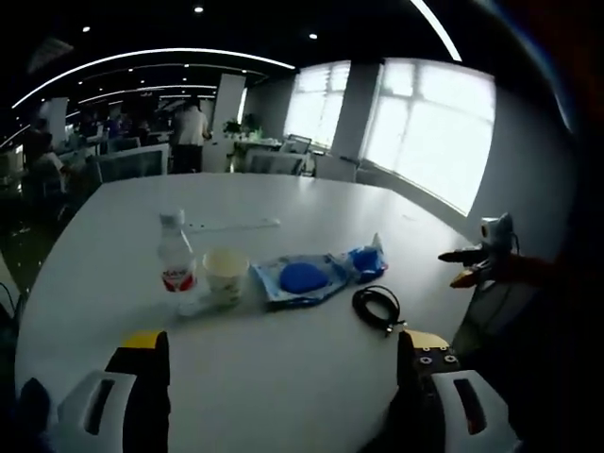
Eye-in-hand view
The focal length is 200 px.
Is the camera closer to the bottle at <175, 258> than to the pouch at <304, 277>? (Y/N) Y
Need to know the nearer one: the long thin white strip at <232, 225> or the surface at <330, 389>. the surface at <330, 389>
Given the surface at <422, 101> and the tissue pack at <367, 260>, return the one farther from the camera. the surface at <422, 101>
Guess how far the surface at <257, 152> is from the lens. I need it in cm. 108.0 cm
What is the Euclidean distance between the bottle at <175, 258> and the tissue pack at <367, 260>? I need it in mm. 426 mm
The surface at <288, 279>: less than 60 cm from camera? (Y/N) Y
